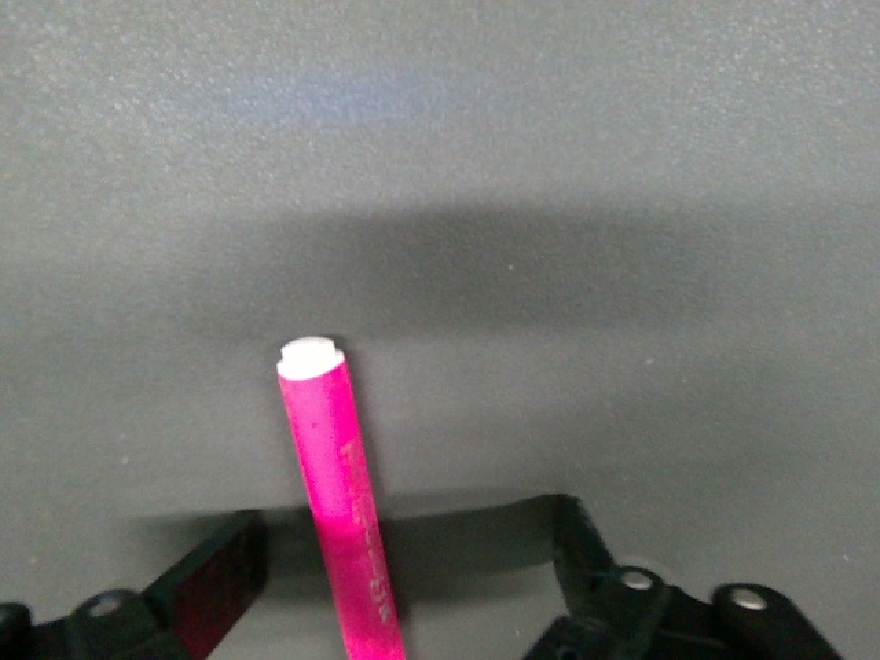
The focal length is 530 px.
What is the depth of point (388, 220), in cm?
11.5
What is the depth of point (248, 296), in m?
0.117
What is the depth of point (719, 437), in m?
0.136
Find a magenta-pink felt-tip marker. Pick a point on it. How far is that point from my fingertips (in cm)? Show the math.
Where the fingertips would meet: pixel (410, 537), depth ≈ 16.4 cm
Magenta-pink felt-tip marker: pixel (341, 517), depth ≈ 12.8 cm
Forward = object depth - fingertip depth = 12.8 - 16.4 = -3.6 cm
Right of the fingertips ≈ -1.4 cm
Down from the fingertips ≈ -1.8 cm
Total distance = √(forward² + right² + down²) = √((-3.6)² + (-1.4)² + (-1.8)²) = 4.3 cm
